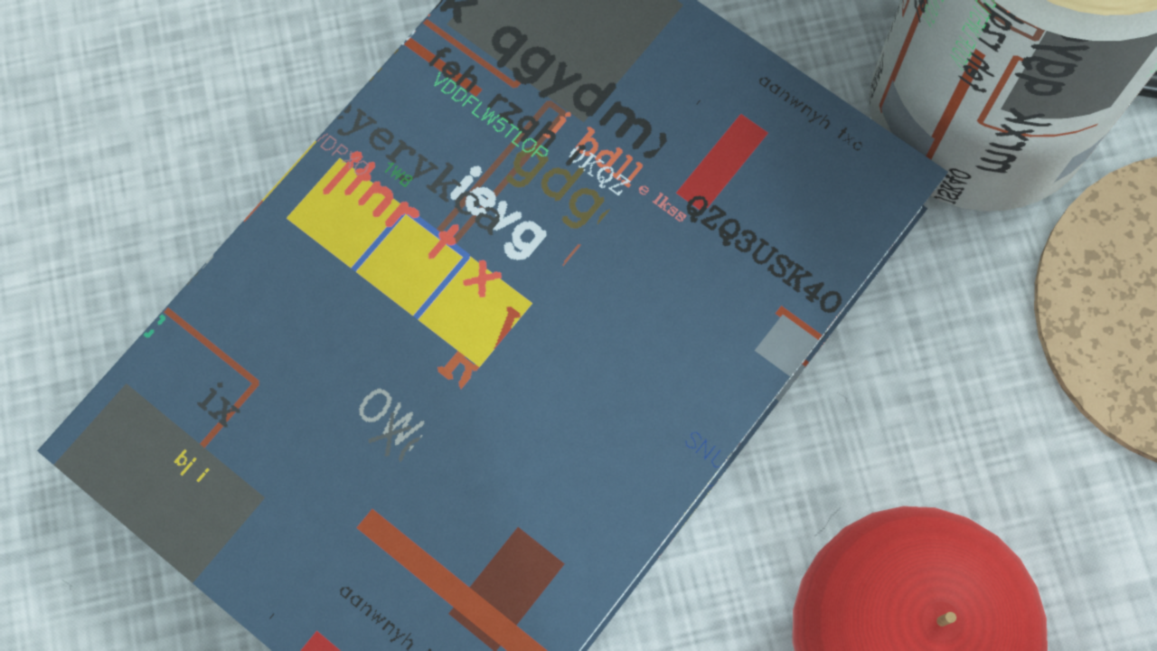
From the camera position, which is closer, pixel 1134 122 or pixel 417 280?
pixel 417 280

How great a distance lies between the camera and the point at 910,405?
17.08 inches

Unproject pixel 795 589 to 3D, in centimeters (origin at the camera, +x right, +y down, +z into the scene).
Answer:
(6.2, 7.5, 42.0)

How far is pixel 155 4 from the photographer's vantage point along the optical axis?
47.8 cm

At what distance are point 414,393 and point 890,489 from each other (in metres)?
0.141

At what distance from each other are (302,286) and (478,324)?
52 millimetres

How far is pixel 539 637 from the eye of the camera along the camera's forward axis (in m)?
0.388

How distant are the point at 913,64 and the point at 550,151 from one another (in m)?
0.105

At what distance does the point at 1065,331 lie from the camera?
43.5cm

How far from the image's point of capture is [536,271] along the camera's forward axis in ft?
1.368

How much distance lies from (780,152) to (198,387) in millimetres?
179

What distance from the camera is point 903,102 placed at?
0.418 m

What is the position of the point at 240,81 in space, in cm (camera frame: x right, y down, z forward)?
(-10.8, -7.8, 47.0)

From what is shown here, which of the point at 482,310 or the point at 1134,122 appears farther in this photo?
the point at 1134,122

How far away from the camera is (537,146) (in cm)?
42.8

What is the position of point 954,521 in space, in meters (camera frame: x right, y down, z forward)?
(0.096, 0.050, 0.377)

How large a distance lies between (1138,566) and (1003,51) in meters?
0.159

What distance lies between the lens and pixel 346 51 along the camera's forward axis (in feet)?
1.547

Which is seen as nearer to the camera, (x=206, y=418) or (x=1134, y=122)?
(x=206, y=418)

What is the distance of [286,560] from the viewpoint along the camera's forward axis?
1.298ft

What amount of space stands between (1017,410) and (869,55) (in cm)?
12.2
